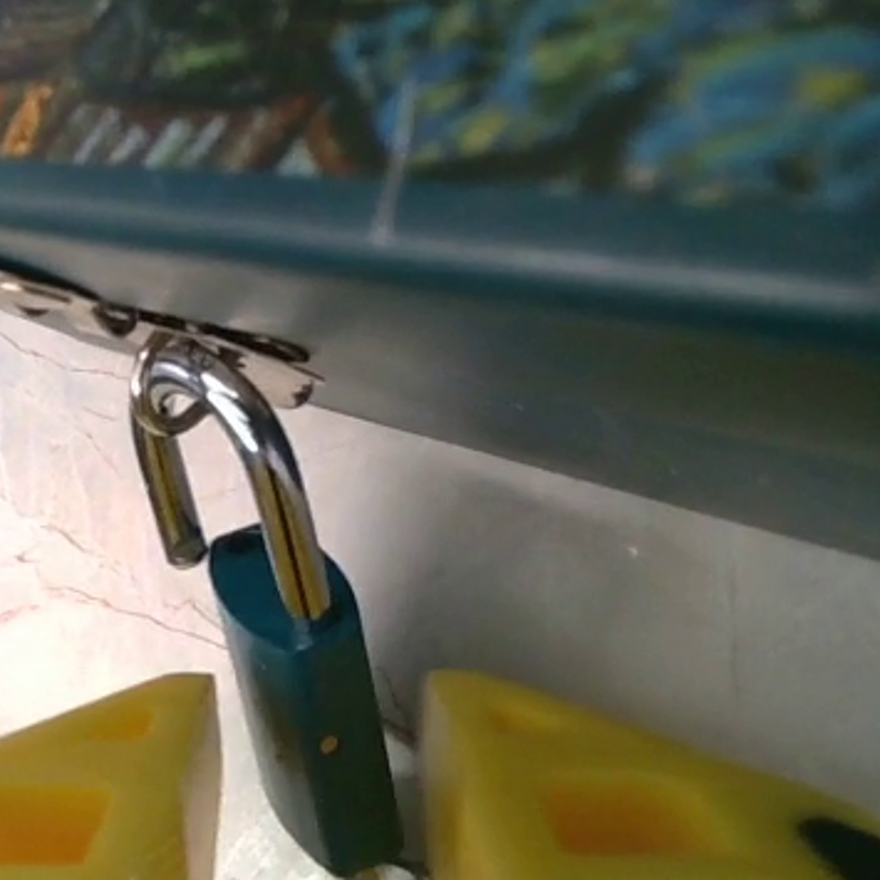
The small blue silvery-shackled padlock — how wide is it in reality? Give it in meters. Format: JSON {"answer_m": 0.012}
